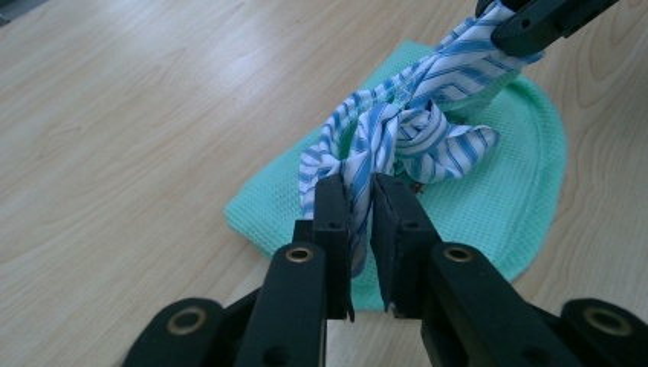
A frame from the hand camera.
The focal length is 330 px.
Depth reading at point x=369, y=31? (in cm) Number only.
25.7
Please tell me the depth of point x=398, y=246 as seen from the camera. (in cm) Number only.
7.5
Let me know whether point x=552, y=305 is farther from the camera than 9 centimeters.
Yes
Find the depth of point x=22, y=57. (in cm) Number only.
28.4
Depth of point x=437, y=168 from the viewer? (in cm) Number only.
14.3
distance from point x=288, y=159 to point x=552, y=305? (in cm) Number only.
14.2
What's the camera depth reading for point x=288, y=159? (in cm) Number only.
17.7
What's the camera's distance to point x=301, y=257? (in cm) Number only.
7.2
